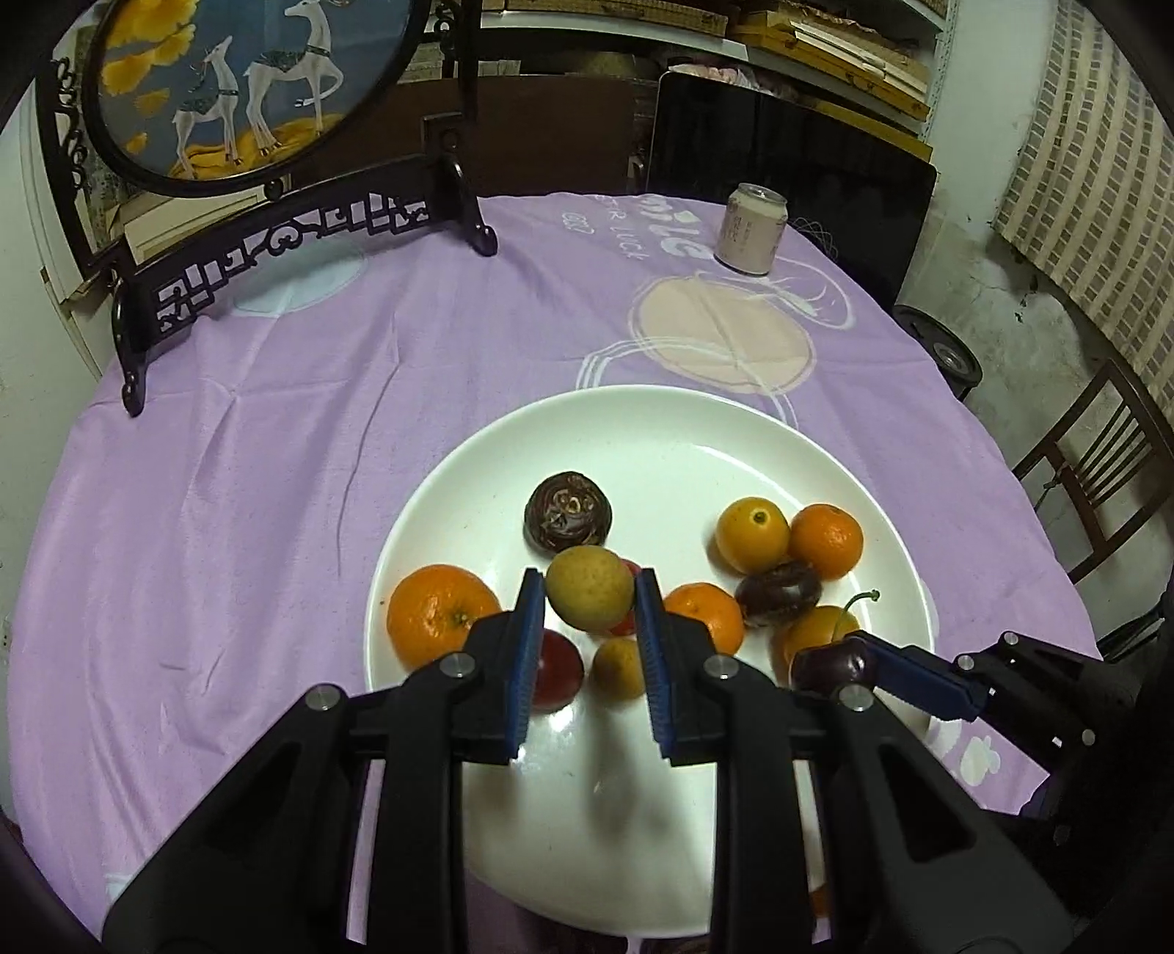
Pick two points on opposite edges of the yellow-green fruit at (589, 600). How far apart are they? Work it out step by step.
Actual span ≈ 2.5 cm
Opposite edges: (587, 633), (593, 545)
Apparent span = √((593 − 587)² + (633 − 545)²) = 88 px
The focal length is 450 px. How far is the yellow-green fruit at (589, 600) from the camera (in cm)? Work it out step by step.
Depth = focal length × actual span / apparent span = 450 × 2.5 / 88 = 12.8 cm
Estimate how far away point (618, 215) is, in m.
0.479
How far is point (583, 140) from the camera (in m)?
0.862
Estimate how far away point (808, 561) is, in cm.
18.6
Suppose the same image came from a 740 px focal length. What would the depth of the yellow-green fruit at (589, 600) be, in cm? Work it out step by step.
Depth = focal length × actual span / apparent span = 740 × 2.5 / 88 = 21.0 cm
